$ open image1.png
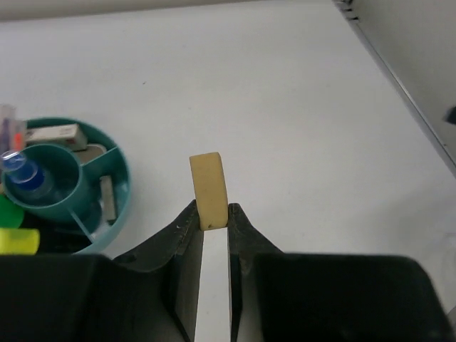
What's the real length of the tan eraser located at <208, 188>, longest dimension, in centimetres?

3.4

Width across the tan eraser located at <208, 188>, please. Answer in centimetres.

1.4

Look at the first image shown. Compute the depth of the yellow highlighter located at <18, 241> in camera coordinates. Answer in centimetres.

22.9

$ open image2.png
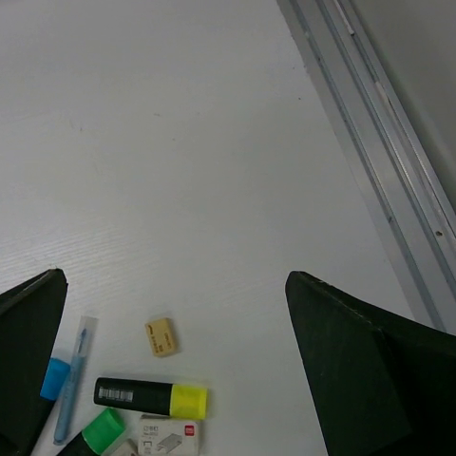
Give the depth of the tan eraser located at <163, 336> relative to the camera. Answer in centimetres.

35.3

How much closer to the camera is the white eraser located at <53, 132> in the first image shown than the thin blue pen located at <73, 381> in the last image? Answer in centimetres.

6.4

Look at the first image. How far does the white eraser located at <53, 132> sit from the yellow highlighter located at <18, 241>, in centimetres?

11.7

